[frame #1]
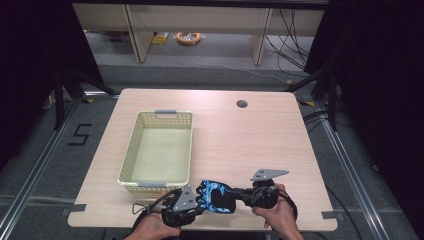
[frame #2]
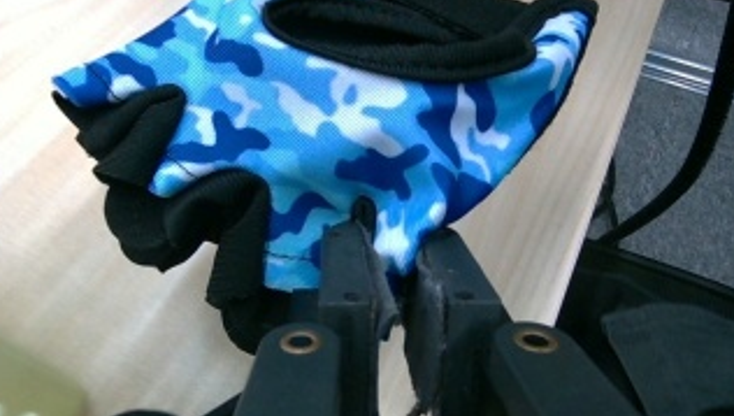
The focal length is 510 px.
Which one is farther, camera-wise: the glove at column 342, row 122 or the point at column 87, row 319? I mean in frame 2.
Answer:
the point at column 87, row 319
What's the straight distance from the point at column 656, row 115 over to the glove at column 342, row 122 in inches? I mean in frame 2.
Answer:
46.9 inches
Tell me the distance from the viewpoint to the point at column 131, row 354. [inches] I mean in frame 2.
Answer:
5.7 inches
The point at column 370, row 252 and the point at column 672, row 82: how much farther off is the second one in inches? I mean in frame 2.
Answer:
41.4 inches
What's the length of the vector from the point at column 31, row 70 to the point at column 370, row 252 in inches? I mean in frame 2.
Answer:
7.6 inches
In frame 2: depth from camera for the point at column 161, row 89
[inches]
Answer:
3.5 inches
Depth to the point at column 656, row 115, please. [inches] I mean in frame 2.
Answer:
43.0 inches
